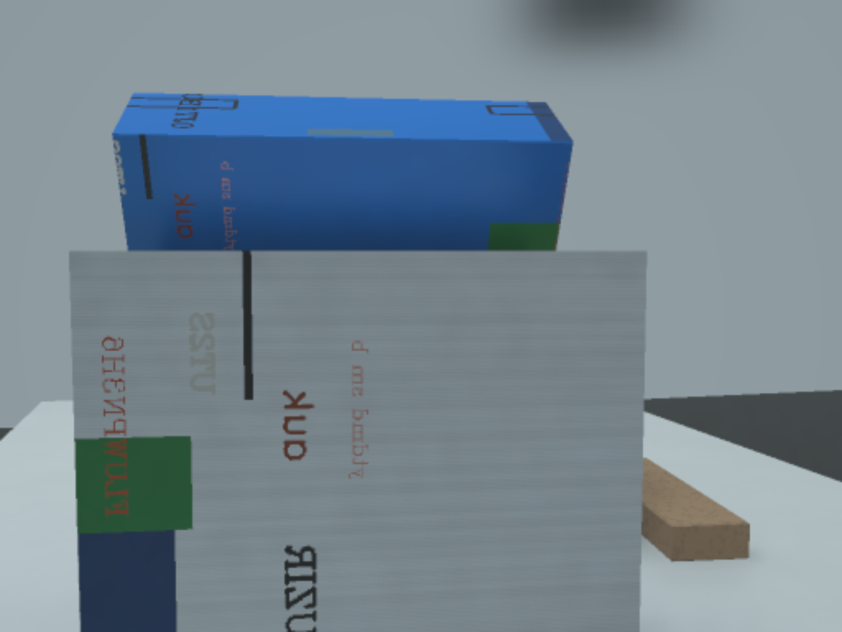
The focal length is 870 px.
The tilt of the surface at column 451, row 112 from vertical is 62 deg.
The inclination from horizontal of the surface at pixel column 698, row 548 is 90 deg.
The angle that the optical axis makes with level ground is 4 deg.
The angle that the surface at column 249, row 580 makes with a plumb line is 0 deg.
